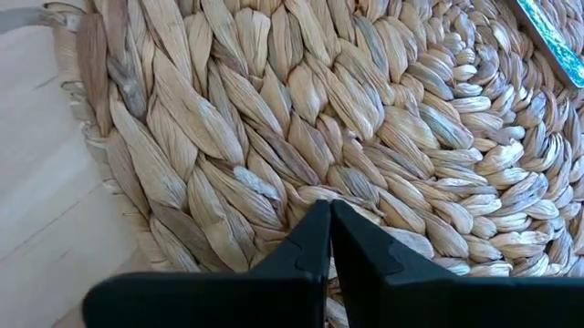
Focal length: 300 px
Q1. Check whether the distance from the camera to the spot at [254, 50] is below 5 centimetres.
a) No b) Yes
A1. a) No

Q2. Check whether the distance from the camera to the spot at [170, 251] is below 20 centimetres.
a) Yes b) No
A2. a) Yes

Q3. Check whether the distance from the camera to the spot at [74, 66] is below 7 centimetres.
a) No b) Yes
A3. a) No

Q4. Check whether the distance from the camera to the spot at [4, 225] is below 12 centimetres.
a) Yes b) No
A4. a) Yes

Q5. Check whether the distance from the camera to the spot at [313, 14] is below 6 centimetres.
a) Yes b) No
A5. b) No

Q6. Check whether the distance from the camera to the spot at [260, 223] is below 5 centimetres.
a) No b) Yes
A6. a) No

